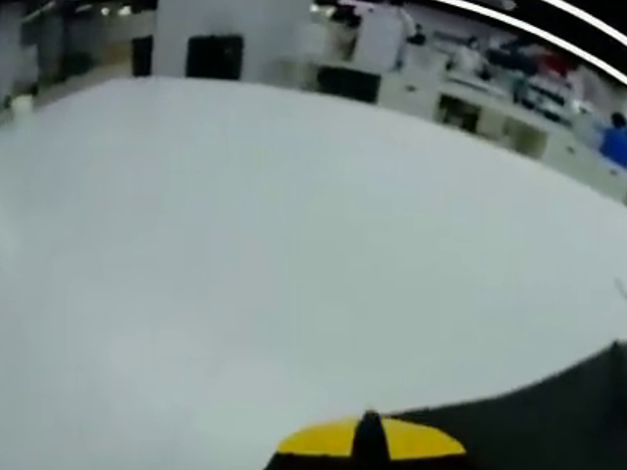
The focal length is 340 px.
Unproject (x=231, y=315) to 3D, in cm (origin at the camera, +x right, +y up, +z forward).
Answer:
(-6.2, -5.8, 24.2)

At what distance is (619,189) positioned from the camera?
161.8cm

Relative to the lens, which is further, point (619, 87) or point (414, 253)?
point (619, 87)

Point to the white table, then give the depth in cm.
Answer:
[243, 255], 30.1 cm

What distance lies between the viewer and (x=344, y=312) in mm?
255

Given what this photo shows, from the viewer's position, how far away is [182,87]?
0.95 m

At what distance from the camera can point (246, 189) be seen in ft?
1.34

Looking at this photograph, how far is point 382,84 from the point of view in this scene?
2004 millimetres

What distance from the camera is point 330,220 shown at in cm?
36.6

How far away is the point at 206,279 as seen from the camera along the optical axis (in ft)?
0.89

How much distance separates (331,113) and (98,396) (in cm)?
75.0

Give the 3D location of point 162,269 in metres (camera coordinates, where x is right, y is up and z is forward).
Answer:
(-0.134, -0.026, 0.274)

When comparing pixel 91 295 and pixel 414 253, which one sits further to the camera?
pixel 414 253

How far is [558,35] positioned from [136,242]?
6542 millimetres

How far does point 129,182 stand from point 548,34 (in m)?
6.47

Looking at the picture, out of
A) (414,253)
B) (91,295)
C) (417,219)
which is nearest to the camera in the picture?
(91,295)

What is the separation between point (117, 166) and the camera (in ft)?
1.45

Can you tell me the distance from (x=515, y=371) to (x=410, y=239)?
180 millimetres
